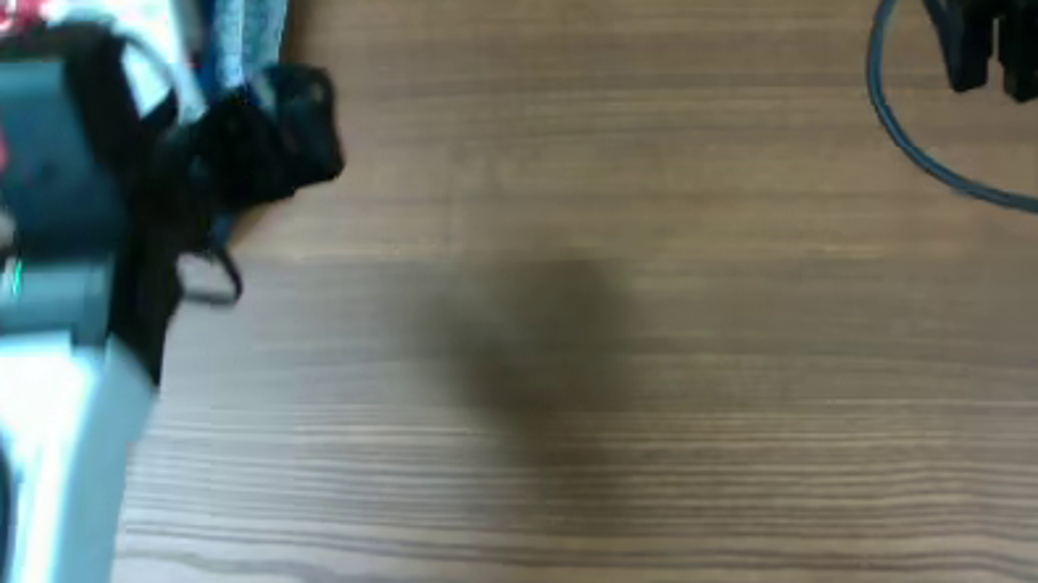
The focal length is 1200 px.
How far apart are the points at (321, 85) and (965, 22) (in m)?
0.36
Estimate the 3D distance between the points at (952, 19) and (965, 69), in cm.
3.1
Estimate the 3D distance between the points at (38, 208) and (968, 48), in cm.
46.8
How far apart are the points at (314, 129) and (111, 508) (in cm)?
25.1
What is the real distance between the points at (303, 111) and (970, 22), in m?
0.36
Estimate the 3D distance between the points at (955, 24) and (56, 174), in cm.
44.7
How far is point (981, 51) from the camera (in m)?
0.65
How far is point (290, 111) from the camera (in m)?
0.65
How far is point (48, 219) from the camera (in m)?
0.53
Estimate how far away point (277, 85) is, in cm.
64.8
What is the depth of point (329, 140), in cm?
65.9
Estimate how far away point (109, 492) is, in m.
0.48
